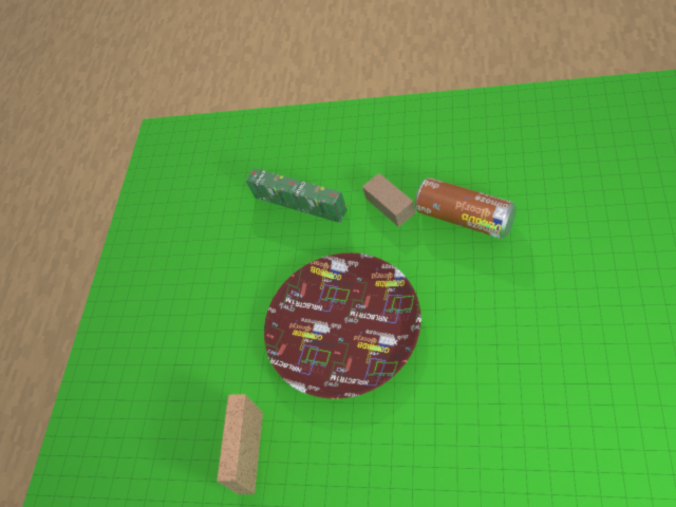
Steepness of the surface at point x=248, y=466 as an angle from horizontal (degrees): 90 degrees
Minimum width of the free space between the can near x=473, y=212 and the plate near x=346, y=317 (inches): 3.6 in
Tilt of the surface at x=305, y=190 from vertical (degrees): 89 degrees
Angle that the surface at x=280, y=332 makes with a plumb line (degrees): 57 degrees
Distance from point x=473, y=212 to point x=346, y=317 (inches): 8.8 in
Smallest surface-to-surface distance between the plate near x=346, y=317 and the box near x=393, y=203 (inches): 2.6 in
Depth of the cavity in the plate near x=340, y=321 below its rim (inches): 0.7 in
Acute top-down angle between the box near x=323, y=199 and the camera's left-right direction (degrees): 26 degrees
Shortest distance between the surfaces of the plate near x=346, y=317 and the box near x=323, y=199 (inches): 2.6 in
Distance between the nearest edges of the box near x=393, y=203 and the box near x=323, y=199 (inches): 1.3 in
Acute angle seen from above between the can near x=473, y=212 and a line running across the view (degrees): 29 degrees
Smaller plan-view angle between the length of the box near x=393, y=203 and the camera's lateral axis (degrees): 51 degrees
